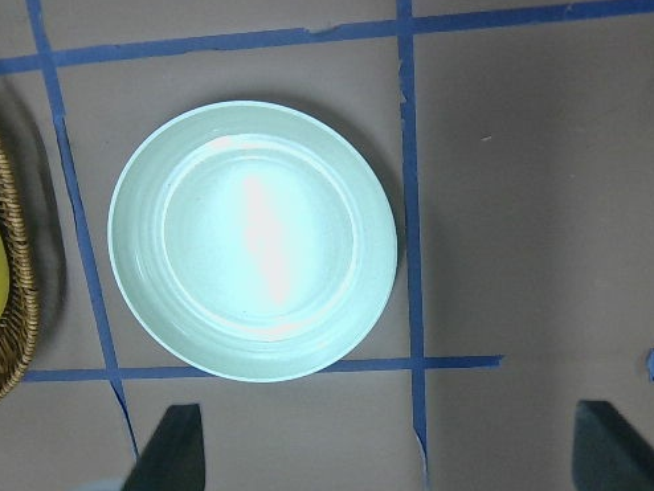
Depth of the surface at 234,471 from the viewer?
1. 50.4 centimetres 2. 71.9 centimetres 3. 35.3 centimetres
1
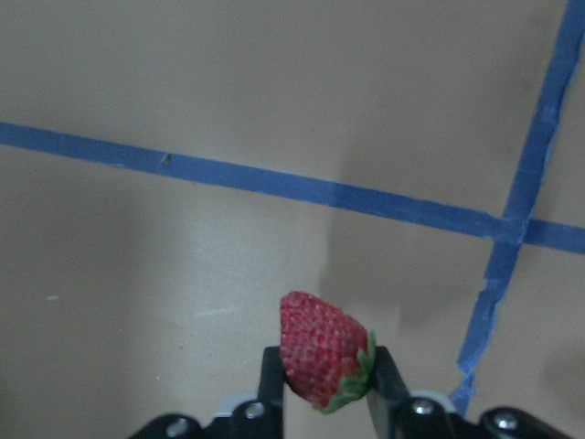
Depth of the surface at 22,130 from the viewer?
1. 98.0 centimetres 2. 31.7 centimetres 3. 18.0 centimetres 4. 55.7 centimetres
3
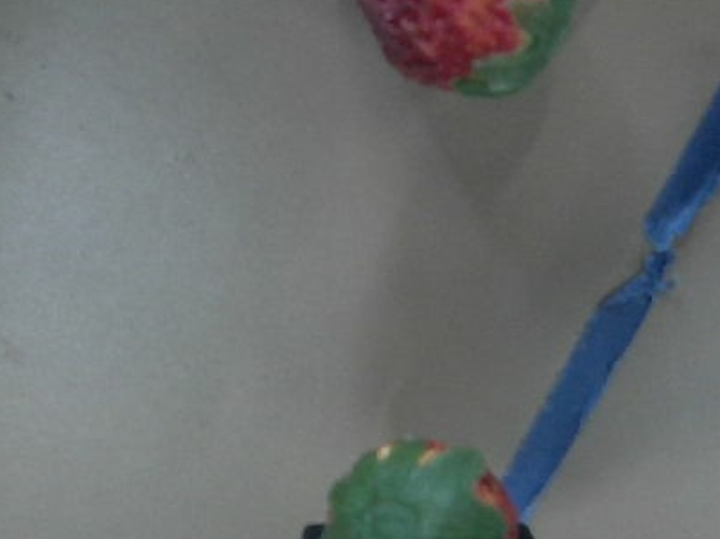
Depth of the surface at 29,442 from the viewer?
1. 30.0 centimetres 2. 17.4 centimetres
2
